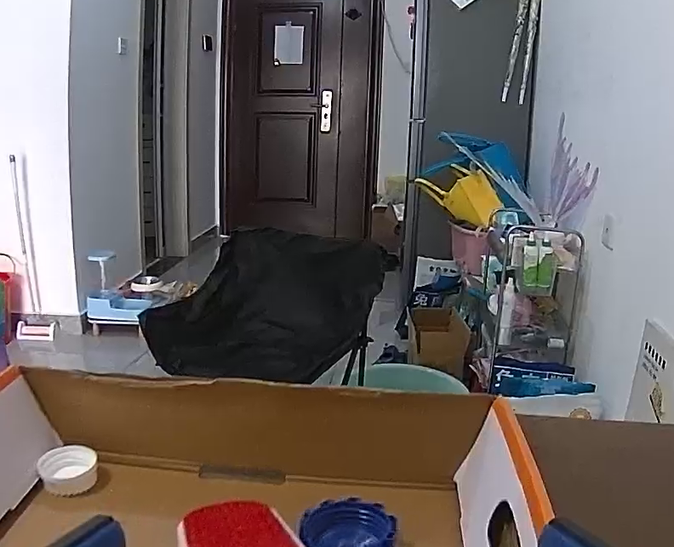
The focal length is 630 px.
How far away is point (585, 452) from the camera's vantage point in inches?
17.44

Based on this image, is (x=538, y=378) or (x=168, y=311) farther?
(x=538, y=378)

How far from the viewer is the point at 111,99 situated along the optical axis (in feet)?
9.578

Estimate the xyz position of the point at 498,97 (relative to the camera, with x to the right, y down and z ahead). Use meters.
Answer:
(0.727, -0.821, 2.760)

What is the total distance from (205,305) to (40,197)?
4.541ft

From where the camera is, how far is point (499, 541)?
0.300 meters

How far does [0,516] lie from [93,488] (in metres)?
0.069

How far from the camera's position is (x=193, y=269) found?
12.324ft

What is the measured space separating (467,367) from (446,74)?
1.394 m

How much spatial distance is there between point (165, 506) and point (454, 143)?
250.2cm

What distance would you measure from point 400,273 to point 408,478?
2.970 m

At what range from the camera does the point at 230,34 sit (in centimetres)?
442.1

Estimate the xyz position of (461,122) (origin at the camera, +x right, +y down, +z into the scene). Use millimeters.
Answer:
(564, -705, 2816)

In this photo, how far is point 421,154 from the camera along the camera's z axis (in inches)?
112.50

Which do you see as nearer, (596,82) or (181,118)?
(596,82)

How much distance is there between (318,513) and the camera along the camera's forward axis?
326 mm

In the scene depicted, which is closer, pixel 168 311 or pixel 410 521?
pixel 410 521

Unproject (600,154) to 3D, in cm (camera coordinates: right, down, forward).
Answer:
(78.6, -38.0, 177.6)

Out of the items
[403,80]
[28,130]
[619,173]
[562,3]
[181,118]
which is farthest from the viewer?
[403,80]

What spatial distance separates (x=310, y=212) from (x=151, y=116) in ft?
4.963

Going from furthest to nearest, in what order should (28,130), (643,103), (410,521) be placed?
(28,130)
(643,103)
(410,521)

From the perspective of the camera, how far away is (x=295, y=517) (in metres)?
0.359

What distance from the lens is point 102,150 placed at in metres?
2.866
